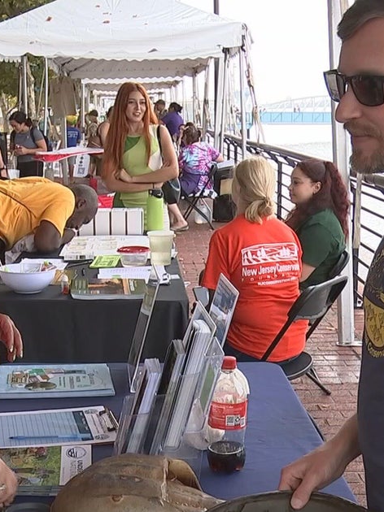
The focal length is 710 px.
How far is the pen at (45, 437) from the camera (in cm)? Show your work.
Edge pixels: (9, 437), (91, 437)
True span across the view ≈ 20.7 cm
Span in pixels = 91 - 9 = 82 px
Depth = focal length × true span / span in pixels = 710 × 20.7 / 82 = 179.2 cm
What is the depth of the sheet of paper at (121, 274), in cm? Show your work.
Edge pixels: (97, 273), (151, 273)
True span across the view ≈ 27.5 cm
Span in pixels = 151 - 97 = 54 px
Depth = focal length × true span / span in pixels = 710 × 27.5 / 54 = 361.6 cm
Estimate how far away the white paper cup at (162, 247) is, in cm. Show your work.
Edge pixels: (162, 230), (162, 265)
True span across the view ≈ 19.0 cm
Span in pixels = 265 - 230 = 35 px
Depth = focal length × true span / span in pixels = 710 × 19.0 / 35 = 385.4 cm
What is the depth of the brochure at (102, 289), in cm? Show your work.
Edge pixels: (69, 289), (146, 289)
True span across the view ≈ 36.8 cm
Span in pixels = 146 - 69 = 77 px
Depth = focal length × true span / span in pixels = 710 × 36.8 / 77 = 339.3 cm
